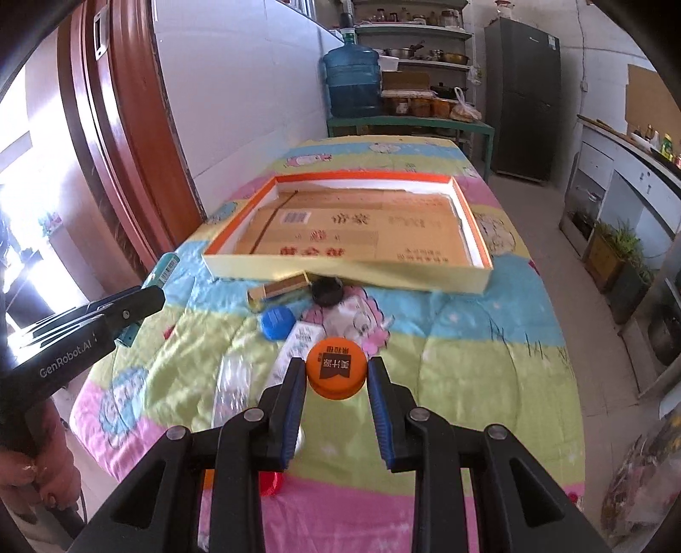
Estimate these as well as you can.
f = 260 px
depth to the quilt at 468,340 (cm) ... 19.4
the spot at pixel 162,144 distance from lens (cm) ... 28.2
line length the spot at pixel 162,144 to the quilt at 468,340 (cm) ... 47.0
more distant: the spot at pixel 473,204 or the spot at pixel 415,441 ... spot at pixel 473,204
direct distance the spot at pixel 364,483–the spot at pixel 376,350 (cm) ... 10.0
